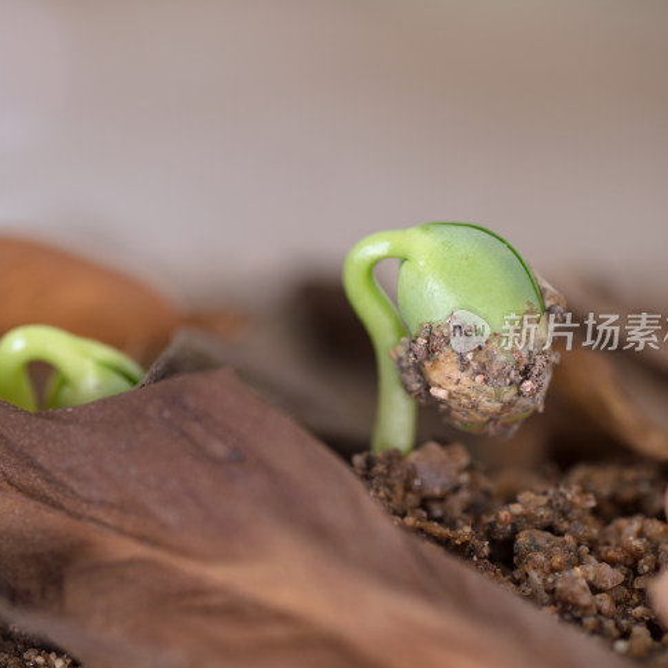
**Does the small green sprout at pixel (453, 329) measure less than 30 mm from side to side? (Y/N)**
Y

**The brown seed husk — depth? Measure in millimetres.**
Roughly 81 mm from the viewpoint.

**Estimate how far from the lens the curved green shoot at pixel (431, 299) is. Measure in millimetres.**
The depth is 81 mm.

